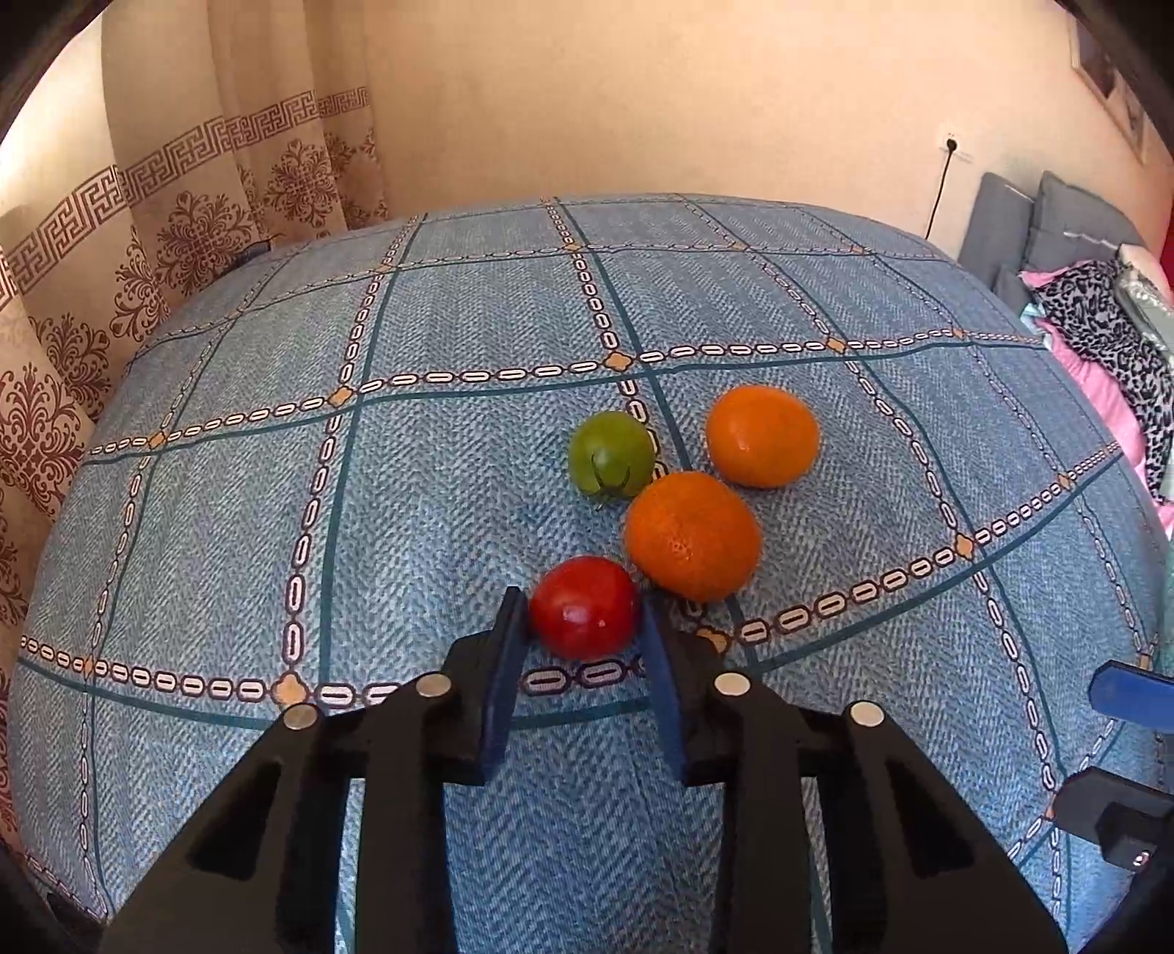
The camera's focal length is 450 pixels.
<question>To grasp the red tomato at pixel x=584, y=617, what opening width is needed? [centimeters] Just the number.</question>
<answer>2.8</answer>
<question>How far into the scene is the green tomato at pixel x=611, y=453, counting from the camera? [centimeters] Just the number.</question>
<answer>13.7</answer>
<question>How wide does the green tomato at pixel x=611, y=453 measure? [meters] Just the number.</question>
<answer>0.028</answer>
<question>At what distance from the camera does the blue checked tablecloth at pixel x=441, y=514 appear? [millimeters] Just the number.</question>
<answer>145</answer>
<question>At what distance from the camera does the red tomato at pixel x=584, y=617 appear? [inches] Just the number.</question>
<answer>4.3</answer>
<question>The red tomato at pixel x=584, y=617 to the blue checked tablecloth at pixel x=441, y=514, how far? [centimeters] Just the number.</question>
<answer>6.4</answer>
